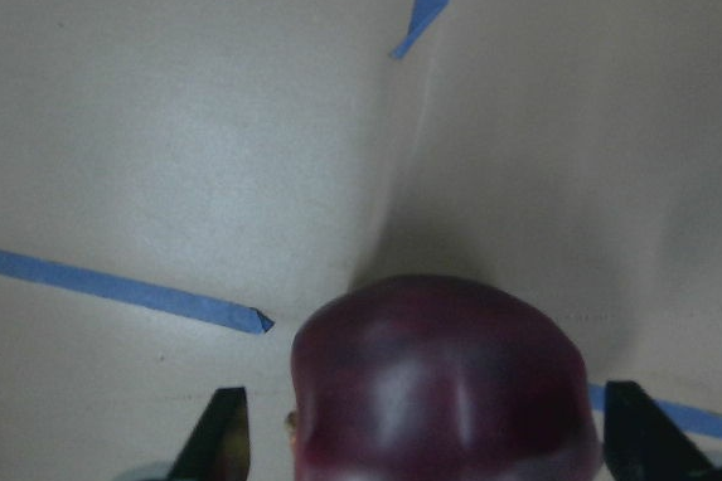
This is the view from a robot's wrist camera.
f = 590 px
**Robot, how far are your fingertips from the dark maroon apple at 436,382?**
Estimated at 2.1 cm.

